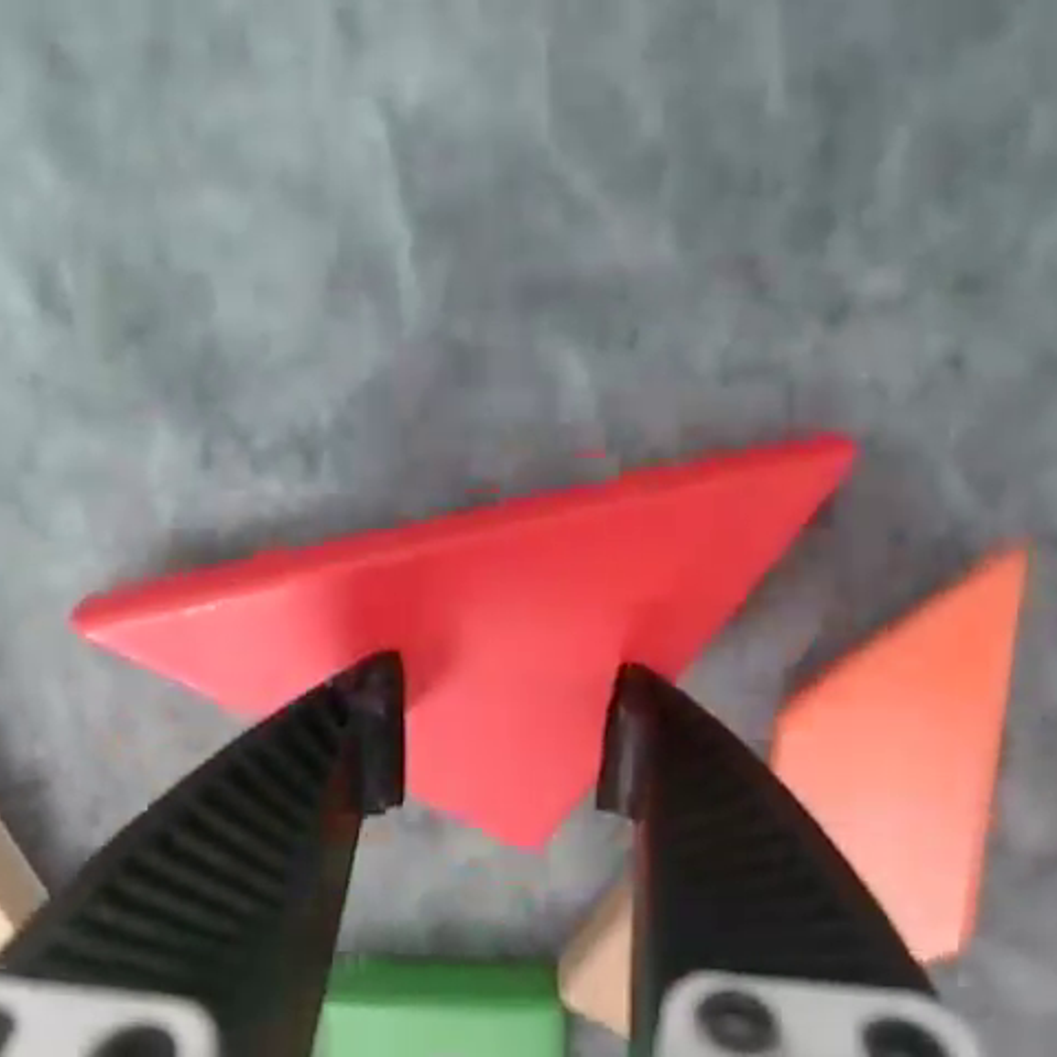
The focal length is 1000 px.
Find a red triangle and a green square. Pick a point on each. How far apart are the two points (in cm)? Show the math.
Red triangle: at (888, 747), depth ≈ 12.3 cm
Green square: at (393, 1007), depth ≈ 14.2 cm
Difference in the image plane ≈ 7.4 cm
Depth difference = 14.2 - 12.3 = 1.9 cm
Straight-line distance = √(difference in the image plane² + depth difference²) = √(7.4² + 1.9²) = 7.6 cm
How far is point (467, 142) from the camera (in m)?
0.102
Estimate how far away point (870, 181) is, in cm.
10.1
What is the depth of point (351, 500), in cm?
11.8
